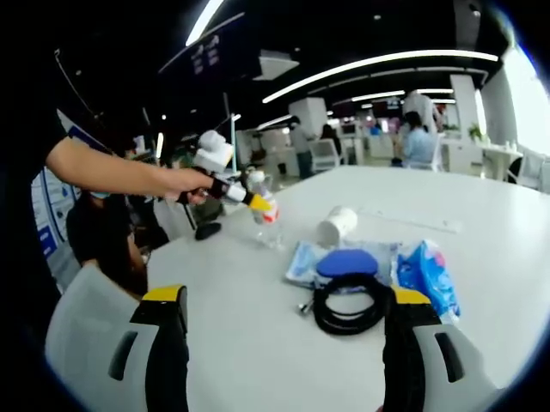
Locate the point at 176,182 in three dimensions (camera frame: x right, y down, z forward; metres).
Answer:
(-0.189, -0.047, 0.279)

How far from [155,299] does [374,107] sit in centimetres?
370.8

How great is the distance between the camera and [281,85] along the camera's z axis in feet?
13.742

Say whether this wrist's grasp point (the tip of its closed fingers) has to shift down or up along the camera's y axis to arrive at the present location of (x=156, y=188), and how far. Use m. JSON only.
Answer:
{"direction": "up", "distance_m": 0.092}

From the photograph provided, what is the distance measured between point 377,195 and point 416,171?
422 millimetres

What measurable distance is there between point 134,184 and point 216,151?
0.167 metres

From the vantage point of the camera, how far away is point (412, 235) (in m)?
0.326

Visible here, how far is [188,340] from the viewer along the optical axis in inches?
7.89

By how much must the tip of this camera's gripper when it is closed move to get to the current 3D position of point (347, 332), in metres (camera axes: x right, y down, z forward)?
(0.068, 0.099, 0.050)

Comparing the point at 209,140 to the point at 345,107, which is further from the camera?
the point at 345,107

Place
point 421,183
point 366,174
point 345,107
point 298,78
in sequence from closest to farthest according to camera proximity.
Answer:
point 421,183, point 366,174, point 345,107, point 298,78

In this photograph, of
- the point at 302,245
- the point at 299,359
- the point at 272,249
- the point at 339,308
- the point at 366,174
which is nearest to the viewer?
the point at 299,359

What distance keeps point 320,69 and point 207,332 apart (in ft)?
15.645

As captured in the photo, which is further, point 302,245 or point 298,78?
point 298,78

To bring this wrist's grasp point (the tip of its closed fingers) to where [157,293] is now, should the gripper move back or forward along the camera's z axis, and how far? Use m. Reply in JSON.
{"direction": "back", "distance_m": 0.050}

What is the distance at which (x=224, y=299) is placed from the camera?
11.25 inches

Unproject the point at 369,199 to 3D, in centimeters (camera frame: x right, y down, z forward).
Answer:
(28.5, -3.1, 55.3)

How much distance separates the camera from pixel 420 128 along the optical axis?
1.510 m

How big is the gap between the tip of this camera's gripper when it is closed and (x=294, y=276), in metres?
0.183

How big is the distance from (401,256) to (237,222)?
518mm

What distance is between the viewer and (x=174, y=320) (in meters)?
0.061

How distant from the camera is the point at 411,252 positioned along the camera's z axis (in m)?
0.220

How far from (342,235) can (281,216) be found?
275 mm

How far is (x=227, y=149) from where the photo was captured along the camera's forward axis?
331 mm

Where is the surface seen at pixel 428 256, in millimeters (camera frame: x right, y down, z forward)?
(214, 70, 199)

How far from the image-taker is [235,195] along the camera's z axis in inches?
13.13
